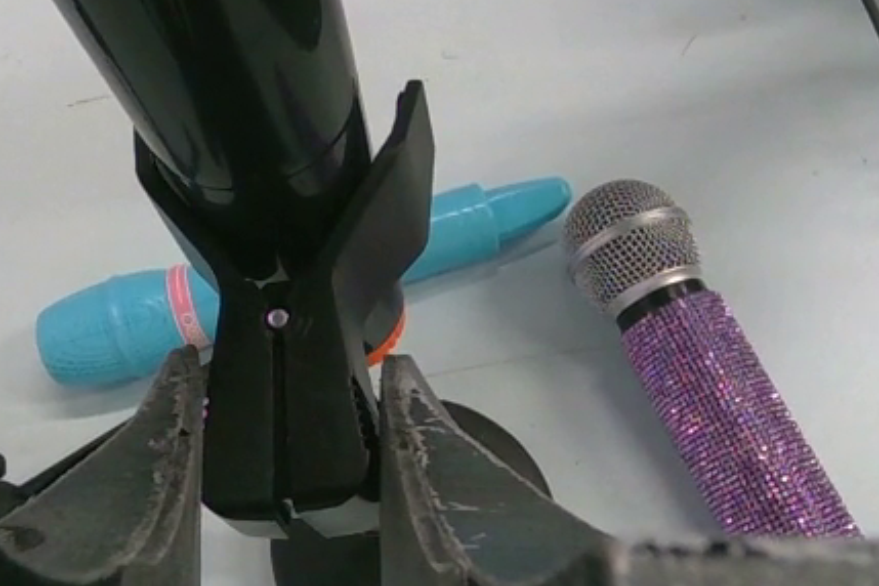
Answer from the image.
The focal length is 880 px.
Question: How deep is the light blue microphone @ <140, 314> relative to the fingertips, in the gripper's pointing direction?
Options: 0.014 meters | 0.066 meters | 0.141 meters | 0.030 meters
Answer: 0.141 meters

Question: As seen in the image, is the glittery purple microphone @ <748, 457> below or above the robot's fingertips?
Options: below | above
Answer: below

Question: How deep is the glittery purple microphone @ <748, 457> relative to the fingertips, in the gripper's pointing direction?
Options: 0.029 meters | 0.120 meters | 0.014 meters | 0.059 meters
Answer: 0.059 meters

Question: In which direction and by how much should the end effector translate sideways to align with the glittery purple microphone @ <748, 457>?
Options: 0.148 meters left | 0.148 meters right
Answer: 0.148 meters right

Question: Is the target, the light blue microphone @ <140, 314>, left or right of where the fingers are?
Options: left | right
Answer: left

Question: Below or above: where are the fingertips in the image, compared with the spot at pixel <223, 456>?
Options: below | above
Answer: above

